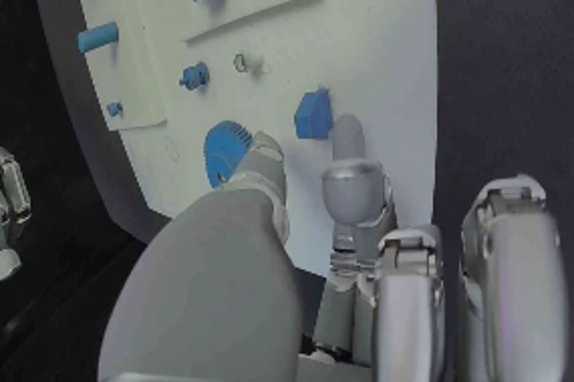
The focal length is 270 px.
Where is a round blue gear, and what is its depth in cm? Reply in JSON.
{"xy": [228, 141], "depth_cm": 19.0}
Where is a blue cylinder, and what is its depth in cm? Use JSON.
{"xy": [103, 35], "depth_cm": 19.3}
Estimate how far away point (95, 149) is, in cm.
44.3
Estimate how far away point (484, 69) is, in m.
0.10
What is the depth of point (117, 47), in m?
0.22
